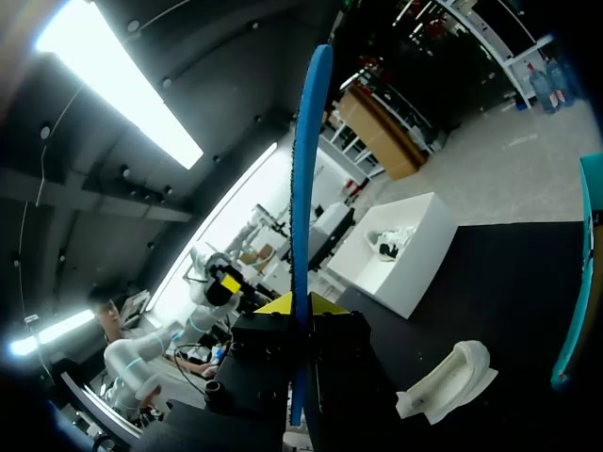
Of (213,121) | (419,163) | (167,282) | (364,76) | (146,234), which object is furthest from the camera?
(167,282)

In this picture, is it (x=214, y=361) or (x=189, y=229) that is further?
(x=189, y=229)

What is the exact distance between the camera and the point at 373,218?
2.485ft

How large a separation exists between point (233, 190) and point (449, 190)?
437.3cm

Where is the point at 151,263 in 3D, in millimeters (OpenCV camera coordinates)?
(-4108, 1117, 4182)

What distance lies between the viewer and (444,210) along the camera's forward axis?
436mm

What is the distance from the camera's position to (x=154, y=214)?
2914 millimetres

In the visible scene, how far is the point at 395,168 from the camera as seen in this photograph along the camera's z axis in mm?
3246

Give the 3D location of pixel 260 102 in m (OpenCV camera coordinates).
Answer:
(-0.997, -2.813, 4.014)

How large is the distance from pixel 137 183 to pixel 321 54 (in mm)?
3567

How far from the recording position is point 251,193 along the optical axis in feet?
15.40

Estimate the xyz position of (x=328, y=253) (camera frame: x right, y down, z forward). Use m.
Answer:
(0.211, 0.266, 1.648)

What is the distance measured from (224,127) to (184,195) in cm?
185.1

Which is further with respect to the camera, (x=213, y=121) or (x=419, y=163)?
(x=213, y=121)

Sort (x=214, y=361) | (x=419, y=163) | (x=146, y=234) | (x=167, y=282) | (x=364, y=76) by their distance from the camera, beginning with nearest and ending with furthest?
(x=214, y=361) → (x=364, y=76) → (x=419, y=163) → (x=146, y=234) → (x=167, y=282)

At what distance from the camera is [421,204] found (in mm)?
492

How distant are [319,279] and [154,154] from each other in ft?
11.38

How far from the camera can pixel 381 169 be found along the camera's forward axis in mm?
4428

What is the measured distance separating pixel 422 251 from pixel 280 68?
4457mm

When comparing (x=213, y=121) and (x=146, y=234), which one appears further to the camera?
(x=146, y=234)

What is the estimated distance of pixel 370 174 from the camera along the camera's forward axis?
4757 millimetres

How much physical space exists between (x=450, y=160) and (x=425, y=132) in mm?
895

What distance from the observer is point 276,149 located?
189.37 inches
